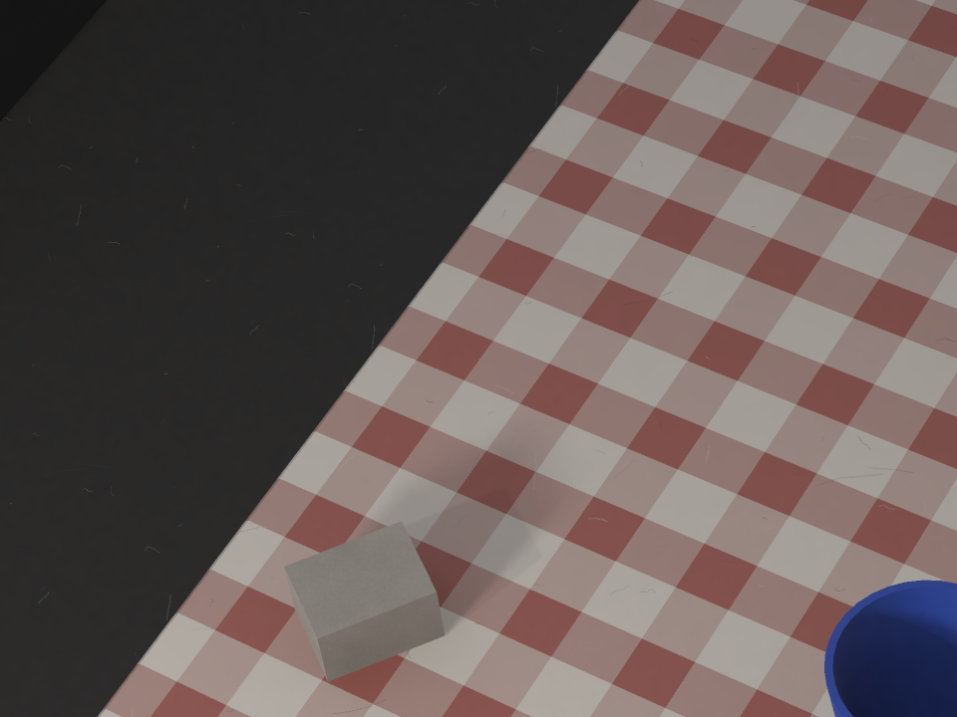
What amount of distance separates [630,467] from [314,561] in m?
0.138

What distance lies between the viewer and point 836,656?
1166 mm

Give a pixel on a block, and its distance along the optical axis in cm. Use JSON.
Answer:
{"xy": [365, 600], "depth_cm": 126.3}

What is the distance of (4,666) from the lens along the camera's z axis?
2391 millimetres

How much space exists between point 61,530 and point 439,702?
123.1cm

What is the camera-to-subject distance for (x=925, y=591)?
1.177 m

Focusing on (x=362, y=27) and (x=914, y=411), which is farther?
(x=362, y=27)

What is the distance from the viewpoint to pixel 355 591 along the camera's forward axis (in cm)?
126.6

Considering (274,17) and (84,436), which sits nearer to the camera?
(84,436)

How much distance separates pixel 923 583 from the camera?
3.861 feet

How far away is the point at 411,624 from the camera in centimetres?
127.2

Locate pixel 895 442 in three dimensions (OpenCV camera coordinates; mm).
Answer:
(166, 34, 1322)

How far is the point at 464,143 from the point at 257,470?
350mm

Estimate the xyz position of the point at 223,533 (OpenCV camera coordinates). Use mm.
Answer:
(-188, 129, 2445)

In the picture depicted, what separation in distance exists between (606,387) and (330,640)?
0.566ft

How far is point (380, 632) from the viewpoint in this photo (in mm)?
1267

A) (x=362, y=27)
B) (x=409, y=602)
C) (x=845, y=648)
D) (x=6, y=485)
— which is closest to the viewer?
(x=845, y=648)

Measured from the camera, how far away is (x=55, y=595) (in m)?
2.426
